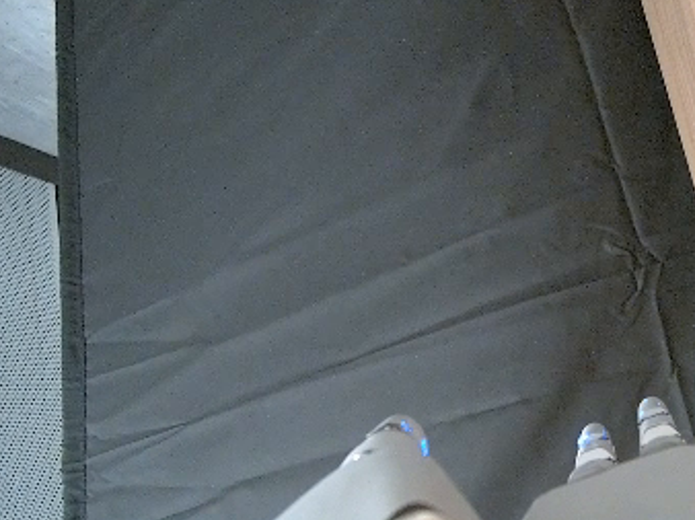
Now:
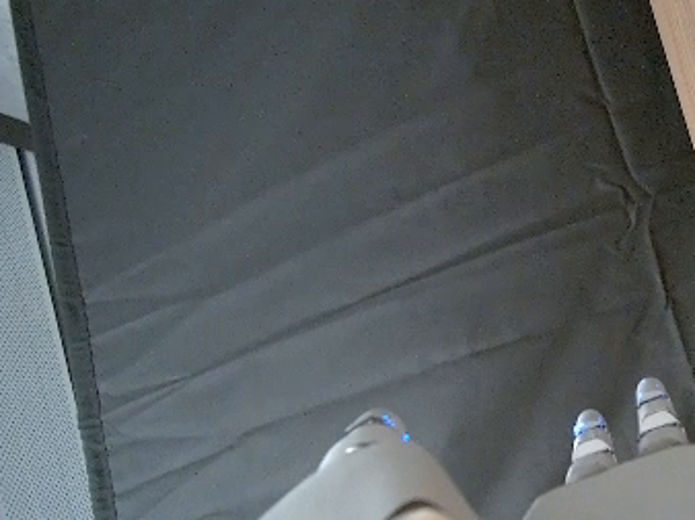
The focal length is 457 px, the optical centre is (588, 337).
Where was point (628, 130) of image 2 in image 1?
[637, 195]
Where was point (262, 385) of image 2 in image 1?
[251, 437]
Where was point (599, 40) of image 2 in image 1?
[611, 108]
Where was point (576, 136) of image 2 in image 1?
[585, 200]
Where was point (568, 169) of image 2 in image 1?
[575, 232]
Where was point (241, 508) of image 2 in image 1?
out of view
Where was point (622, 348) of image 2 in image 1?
[624, 417]
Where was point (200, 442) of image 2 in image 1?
[183, 494]
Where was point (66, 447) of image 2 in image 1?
[48, 491]
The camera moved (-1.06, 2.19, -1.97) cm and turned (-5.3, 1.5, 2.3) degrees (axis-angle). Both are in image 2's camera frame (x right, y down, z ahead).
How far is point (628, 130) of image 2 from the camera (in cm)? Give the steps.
Match in image 1: (637, 195)
Lens distortion: small, but non-square pixels can throw off triangulation
Depth by eye ≈ 55.0 cm
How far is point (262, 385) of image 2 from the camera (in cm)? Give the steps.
Match in image 1: (251, 437)
Lens distortion: small, but non-square pixels can throw off triangulation
Depth by eye ≈ 57.3 cm
